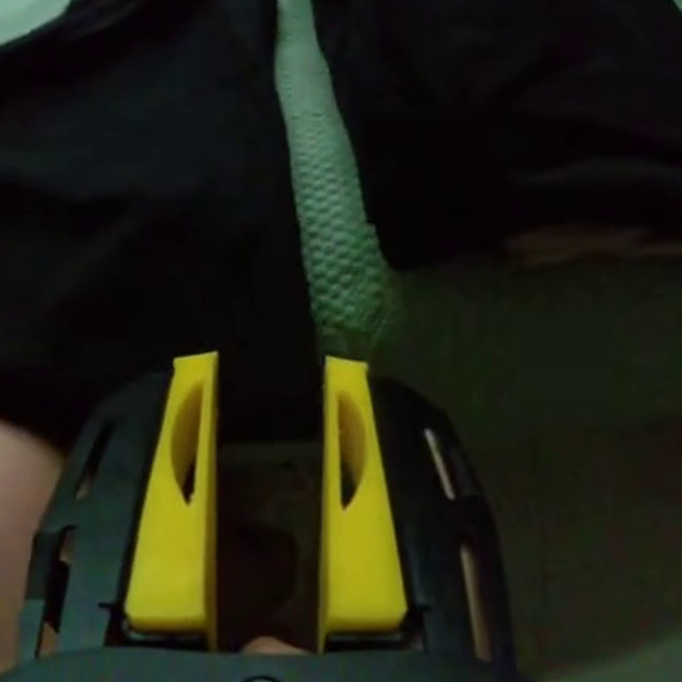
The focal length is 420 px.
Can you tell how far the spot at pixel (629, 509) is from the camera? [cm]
Approximately 65.1 centimeters.
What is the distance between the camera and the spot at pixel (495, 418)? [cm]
24.1 centimeters.
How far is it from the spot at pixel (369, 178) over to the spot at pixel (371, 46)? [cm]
~6.4 centimeters
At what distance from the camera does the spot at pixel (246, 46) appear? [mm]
Roughly 244 millimeters.
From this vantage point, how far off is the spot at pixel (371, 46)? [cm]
I'd estimate 16.9 centimeters.
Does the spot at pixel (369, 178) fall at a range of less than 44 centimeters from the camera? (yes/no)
Yes.
